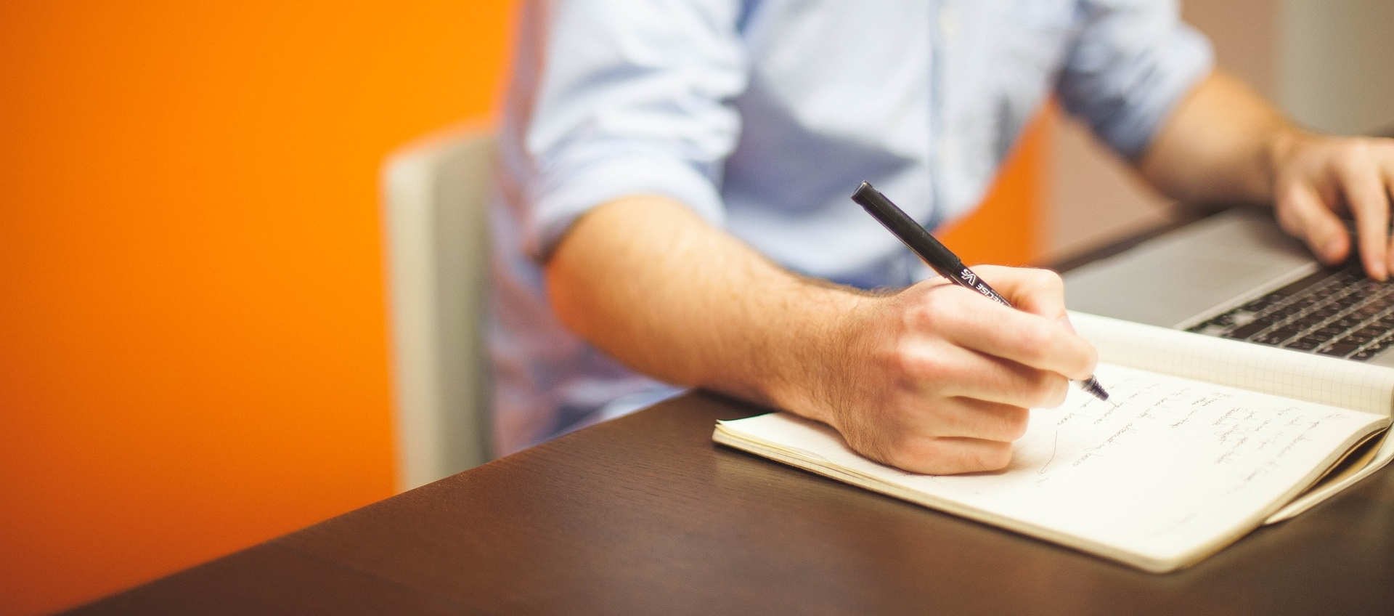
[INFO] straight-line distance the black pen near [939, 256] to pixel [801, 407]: 9.3 centimeters
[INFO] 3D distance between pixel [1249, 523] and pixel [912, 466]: 12.0 centimeters
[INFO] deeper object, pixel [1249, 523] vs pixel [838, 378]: Pixel [838, 378]
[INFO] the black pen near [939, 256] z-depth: 51.5 centimeters
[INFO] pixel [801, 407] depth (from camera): 56.4 centimeters
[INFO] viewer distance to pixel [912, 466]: 51.1 centimeters
